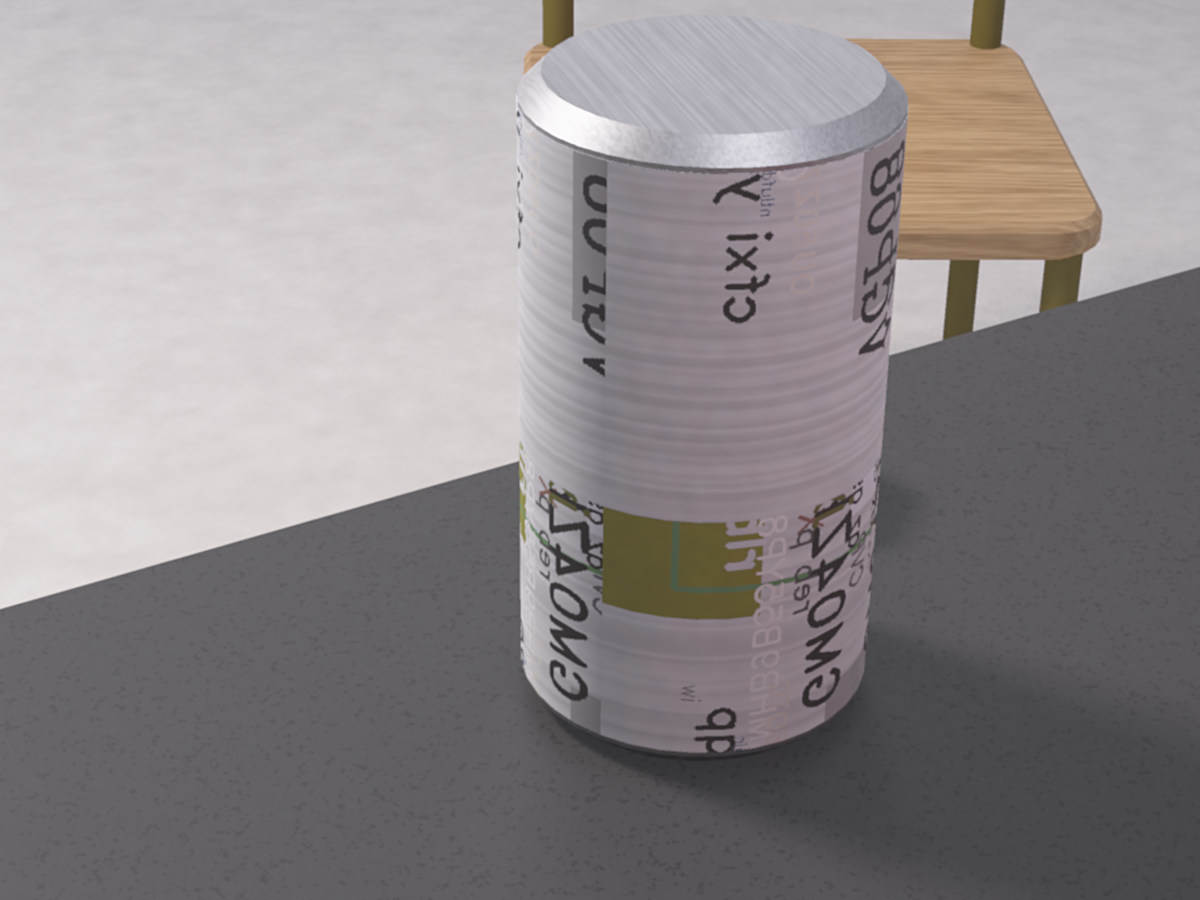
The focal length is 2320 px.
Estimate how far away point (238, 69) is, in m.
3.31
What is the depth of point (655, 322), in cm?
37.7
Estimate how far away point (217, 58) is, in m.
3.35
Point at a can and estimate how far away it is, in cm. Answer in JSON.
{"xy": [703, 376], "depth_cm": 38.0}
